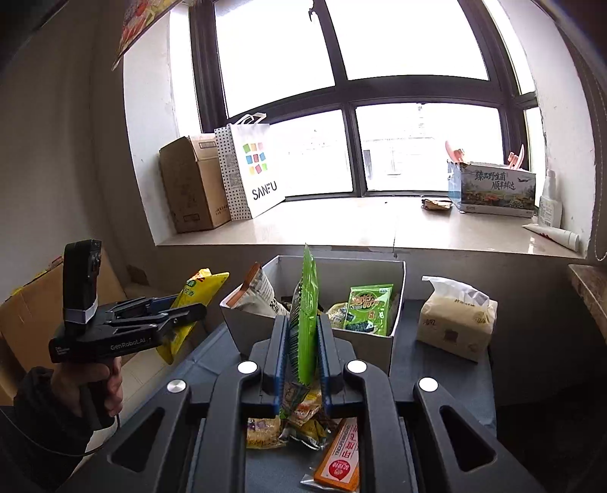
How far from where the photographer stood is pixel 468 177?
54.3cm

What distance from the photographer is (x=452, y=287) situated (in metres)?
0.306

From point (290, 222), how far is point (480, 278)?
579mm

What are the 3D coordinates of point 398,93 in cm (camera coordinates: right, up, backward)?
(39.7, 67.6, -69.2)

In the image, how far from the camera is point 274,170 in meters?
1.056

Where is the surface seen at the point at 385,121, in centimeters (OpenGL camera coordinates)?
(36.1, 59.2, -80.3)

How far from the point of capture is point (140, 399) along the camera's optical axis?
56.4 cm

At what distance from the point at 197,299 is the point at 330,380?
20.5cm

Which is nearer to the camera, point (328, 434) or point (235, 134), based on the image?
point (328, 434)

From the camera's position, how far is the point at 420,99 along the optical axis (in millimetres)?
669

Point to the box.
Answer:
(397, 299)

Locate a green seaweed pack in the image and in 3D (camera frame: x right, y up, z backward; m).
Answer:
(368,307), at (0.111, -0.073, -0.363)

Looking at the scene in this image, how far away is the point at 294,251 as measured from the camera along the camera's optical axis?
571mm

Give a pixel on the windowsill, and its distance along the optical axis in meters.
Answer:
[341, 224], 0.655 meters

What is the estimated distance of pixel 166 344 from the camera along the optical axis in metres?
0.194

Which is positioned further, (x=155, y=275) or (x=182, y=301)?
(x=155, y=275)

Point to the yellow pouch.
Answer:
[197, 296]

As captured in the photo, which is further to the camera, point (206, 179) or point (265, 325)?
point (206, 179)

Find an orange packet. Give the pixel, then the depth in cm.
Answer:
(341, 455), 21.2 cm

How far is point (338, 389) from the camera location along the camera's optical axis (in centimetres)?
6.7

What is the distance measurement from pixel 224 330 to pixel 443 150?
1025 mm

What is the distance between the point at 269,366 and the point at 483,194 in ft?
2.590

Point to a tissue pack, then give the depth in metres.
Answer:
[455,322], 0.302 metres
